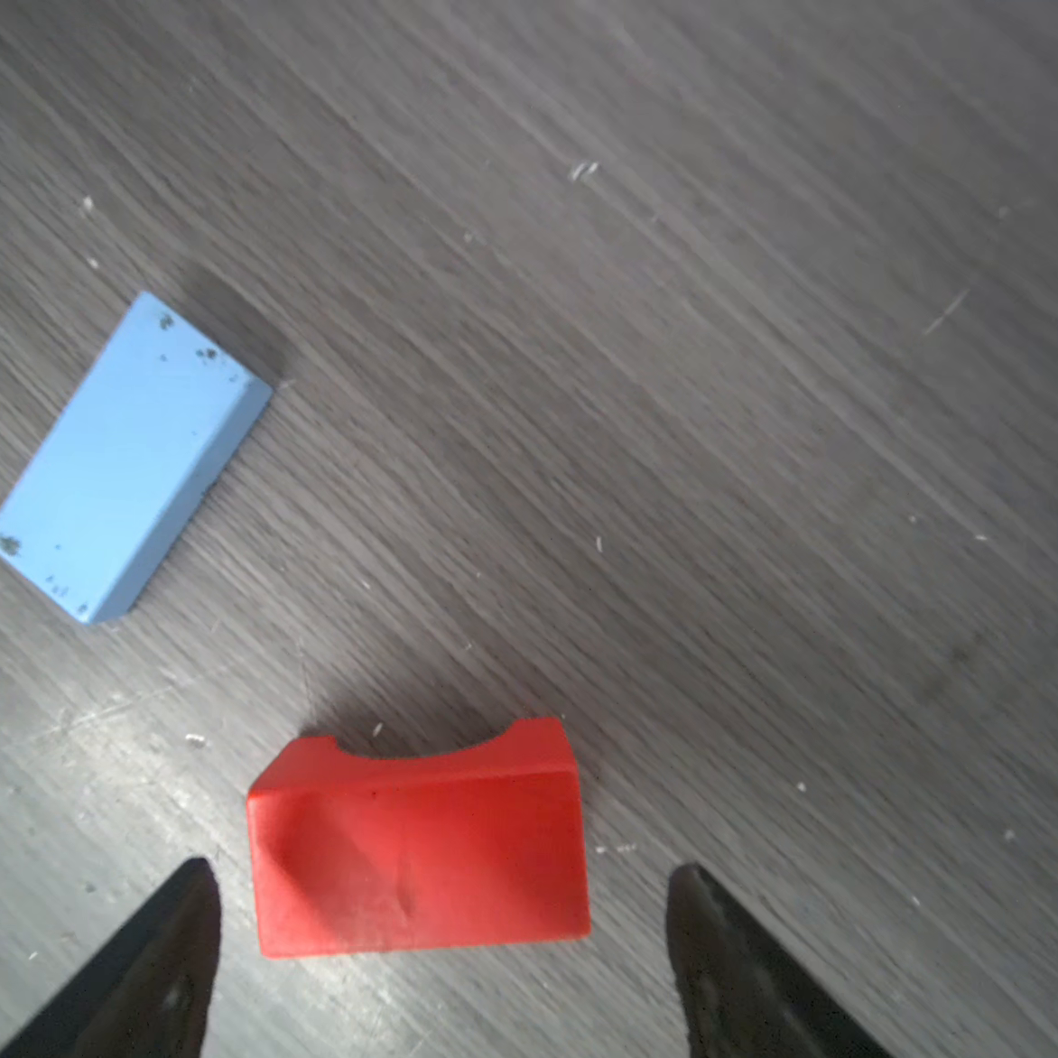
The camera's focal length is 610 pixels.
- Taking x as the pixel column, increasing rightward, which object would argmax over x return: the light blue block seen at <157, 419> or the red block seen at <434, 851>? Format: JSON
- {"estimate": "the red block"}
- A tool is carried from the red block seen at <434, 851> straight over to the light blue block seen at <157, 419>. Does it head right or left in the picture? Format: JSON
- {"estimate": "left"}
